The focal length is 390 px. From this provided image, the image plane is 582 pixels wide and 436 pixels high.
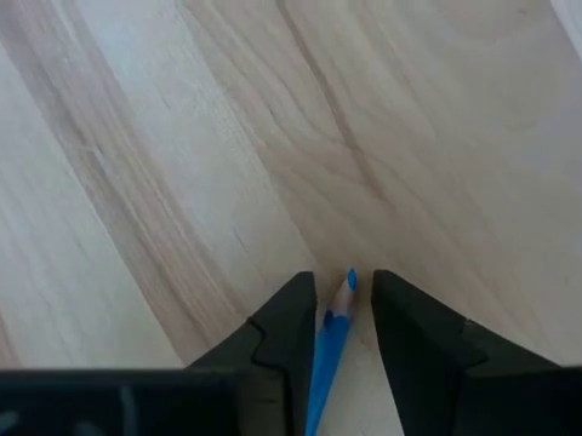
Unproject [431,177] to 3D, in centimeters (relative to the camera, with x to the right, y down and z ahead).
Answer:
(3.9, -1.1, 10.8)

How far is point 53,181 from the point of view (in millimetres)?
110

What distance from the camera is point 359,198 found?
0.11 m

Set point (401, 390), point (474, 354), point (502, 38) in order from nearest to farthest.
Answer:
point (474, 354) < point (401, 390) < point (502, 38)

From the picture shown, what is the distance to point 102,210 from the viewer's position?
110 mm

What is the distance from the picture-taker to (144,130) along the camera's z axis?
11.0 cm

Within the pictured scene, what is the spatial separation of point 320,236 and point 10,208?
85 millimetres

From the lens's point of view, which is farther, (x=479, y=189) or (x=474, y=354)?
(x=479, y=189)

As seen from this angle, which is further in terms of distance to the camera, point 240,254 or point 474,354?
point 240,254

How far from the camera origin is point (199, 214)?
0.11 m

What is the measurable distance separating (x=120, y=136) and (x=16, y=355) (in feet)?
0.22

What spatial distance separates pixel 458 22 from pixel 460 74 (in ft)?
0.05

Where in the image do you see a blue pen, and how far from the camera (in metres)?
(332, 330), 0.106 metres

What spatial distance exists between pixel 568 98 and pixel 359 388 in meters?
0.10

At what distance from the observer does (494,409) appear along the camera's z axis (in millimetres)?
48

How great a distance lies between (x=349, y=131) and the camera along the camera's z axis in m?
0.11

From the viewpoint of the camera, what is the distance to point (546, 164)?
108mm

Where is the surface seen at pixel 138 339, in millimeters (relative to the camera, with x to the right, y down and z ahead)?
(-42, 34, 110)
